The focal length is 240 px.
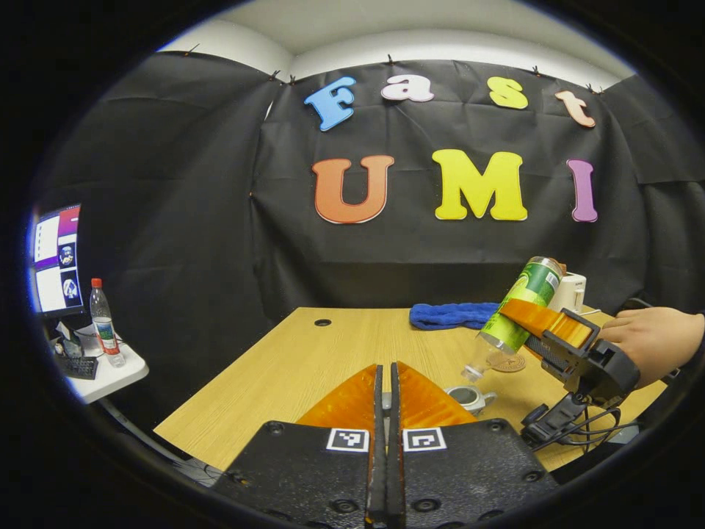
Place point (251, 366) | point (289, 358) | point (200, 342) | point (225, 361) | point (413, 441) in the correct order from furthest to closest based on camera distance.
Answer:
point (225, 361) → point (200, 342) → point (289, 358) → point (251, 366) → point (413, 441)

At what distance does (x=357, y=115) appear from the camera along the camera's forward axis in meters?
0.796

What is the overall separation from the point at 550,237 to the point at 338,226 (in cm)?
76.8

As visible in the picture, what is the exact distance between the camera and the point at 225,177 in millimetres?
749

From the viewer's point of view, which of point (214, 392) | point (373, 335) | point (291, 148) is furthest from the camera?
point (291, 148)

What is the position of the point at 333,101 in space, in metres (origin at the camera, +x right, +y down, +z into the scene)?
(-0.117, -0.824, 0.812)

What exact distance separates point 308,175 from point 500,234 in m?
0.746

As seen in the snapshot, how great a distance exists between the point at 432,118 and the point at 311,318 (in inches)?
37.08

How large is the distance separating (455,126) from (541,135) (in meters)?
0.374

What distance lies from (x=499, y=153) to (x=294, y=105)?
940 mm

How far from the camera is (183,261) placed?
2.077 feet

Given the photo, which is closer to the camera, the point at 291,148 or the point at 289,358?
the point at 289,358

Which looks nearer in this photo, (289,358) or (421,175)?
(289,358)

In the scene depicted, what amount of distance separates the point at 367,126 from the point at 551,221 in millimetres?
810

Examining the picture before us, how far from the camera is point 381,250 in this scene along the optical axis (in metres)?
0.781

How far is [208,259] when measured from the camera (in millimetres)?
714

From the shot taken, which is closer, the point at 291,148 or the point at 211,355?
the point at 211,355

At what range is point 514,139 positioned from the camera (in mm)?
611

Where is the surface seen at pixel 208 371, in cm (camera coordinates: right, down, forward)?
(-54.7, 43.0, 65.6)

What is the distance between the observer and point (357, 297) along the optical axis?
82.0 cm

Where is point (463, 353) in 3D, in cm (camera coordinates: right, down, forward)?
(24.0, 22.5, 44.4)

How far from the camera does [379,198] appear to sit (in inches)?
30.90

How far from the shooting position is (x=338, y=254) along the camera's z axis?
821 mm
